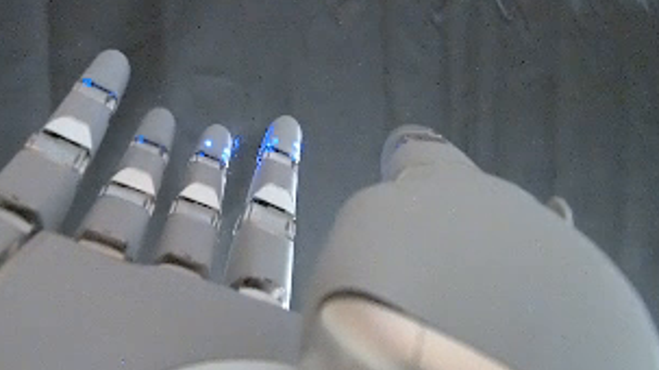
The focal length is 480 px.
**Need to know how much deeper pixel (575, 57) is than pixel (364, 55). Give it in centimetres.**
9.7 cm

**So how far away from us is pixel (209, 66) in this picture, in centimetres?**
38.0 cm

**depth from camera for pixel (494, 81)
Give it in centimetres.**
49.7 cm

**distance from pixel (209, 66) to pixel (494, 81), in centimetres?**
27.4 cm

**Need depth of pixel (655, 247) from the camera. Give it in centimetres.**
60.1 cm

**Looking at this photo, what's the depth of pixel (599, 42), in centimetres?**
54.5 cm

